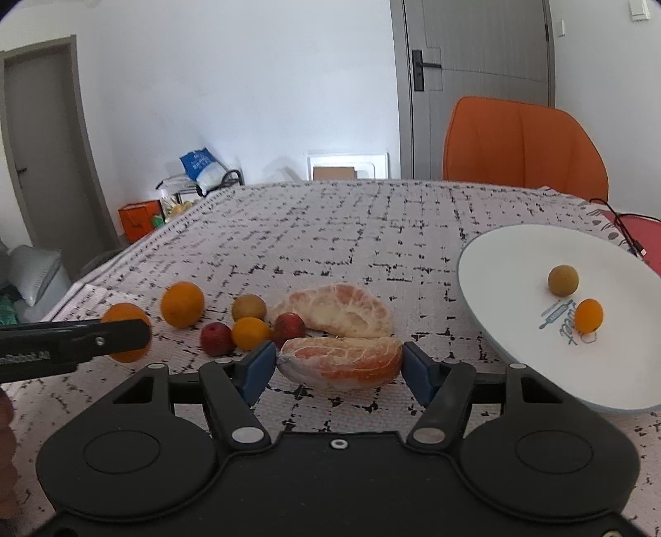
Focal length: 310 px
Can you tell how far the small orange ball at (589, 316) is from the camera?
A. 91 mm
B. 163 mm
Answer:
B
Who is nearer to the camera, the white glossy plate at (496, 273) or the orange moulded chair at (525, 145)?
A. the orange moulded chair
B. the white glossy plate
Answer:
B
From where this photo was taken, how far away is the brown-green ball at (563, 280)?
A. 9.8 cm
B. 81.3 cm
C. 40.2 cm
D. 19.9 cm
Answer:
D
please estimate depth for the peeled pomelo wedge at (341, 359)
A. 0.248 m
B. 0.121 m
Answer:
B
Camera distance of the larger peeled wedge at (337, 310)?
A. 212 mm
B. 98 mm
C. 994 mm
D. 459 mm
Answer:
A
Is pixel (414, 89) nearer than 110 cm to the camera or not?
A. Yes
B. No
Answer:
B
